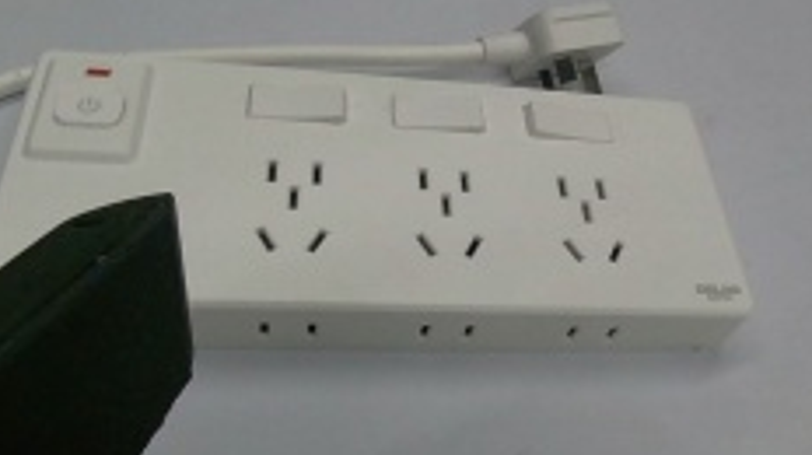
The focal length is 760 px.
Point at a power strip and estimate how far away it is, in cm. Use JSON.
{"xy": [421, 211], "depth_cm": 22.2}
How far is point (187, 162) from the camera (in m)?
0.215
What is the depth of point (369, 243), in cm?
21.3
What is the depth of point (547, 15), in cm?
26.5
